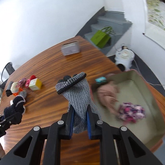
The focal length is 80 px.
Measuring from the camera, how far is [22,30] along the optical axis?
3.806 feet

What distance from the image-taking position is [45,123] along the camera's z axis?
0.817 ft

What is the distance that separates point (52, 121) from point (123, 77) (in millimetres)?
303

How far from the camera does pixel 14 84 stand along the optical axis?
31.2 cm

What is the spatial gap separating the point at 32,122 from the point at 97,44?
1175 mm

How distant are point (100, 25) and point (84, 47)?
1465 millimetres

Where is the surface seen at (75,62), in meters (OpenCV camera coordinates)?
(-0.037, -0.113, 0.429)

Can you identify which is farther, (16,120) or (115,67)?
(115,67)

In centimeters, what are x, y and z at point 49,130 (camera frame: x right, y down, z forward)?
(-3.1, 4.4, 6.0)

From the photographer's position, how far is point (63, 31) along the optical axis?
5.115 ft

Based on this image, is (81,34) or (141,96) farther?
(81,34)

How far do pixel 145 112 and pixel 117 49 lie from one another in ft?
4.092

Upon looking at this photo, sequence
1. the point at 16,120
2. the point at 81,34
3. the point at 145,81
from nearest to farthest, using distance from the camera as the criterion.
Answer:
the point at 16,120 < the point at 145,81 < the point at 81,34

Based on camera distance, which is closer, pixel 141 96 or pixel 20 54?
pixel 141 96

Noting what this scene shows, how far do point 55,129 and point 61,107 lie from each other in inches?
8.99

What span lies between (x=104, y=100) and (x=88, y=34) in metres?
1.895

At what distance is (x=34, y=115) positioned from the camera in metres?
0.282

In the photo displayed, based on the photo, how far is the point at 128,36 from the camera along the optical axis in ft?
3.270

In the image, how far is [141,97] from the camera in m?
0.219

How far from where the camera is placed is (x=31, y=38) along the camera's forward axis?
142.0 centimetres

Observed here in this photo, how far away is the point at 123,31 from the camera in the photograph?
92.6cm

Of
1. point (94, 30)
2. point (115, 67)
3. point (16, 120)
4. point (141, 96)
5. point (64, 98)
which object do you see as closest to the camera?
point (16, 120)

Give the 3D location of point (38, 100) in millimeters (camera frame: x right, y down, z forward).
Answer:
(-208, 84, 327)
